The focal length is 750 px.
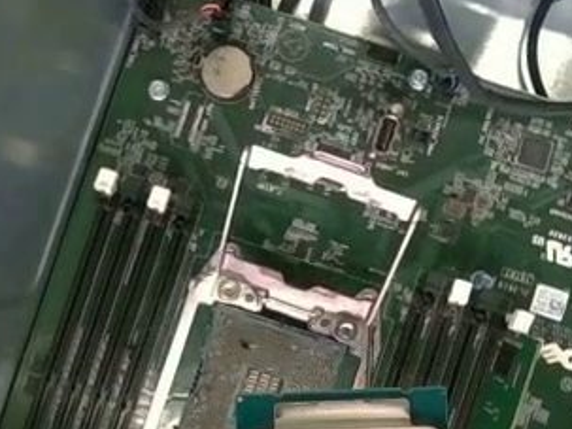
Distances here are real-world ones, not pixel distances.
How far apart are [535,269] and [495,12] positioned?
0.348ft

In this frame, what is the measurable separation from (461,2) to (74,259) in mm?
186

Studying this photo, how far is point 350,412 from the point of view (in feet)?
0.548

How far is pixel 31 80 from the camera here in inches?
8.72

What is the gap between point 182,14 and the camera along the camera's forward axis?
0.293 m

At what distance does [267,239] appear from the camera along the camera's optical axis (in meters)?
0.289

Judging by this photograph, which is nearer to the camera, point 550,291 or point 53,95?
point 53,95

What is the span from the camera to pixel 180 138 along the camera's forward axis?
29.2 cm

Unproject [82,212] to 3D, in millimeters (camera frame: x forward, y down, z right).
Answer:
(291, -1, -78)

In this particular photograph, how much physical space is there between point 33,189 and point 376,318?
0.432 ft

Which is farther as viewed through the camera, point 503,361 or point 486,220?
point 486,220

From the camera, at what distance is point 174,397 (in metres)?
0.286

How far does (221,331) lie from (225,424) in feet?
0.114

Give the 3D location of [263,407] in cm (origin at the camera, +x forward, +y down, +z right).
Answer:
(16.4, 4.2, -0.5)

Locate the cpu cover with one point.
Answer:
(329, 184)

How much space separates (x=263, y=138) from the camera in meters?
0.291

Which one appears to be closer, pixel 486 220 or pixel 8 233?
pixel 8 233

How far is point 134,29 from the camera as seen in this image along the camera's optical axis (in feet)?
0.970
